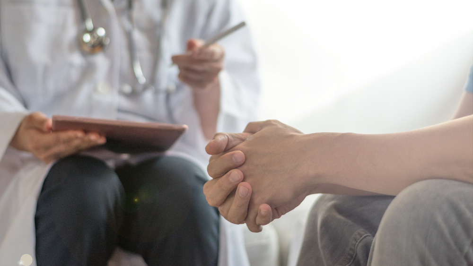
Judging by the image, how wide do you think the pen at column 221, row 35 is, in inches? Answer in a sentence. A gripper closing on the pen at column 221, row 35 needs an opening of about 0.3 in.
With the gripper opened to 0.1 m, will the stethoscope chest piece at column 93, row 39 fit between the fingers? yep
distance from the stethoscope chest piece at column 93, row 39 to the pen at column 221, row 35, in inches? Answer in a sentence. Taking depth into account, the stethoscope chest piece at column 93, row 39 and the pen at column 221, row 35 are 8.9 in apart.
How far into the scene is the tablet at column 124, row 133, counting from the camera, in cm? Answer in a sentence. The z-distance from the camera to the tablet at column 124, row 133 is 60.0 cm.
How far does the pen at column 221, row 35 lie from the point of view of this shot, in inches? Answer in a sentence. In camera coordinates, the pen at column 221, row 35 has a depth of 26.0 in.
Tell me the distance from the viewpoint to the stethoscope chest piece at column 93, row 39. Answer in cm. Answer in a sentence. The z-distance from the camera to the stethoscope chest piece at column 93, row 39 is 73.5 cm.
